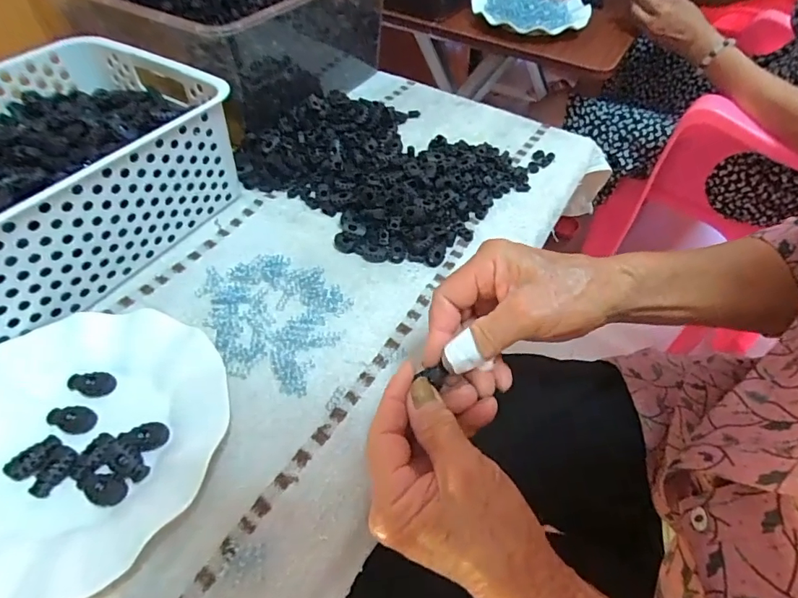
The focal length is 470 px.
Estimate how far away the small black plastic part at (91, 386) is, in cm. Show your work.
Edges: (67, 384), (117, 384)
Physical size ≈ 3.5 cm
Apparent size = 117 − 67 = 50 px
Depth = focal length × physical size / apparent size = 470 × 3.5 / 50 = 32.9 cm
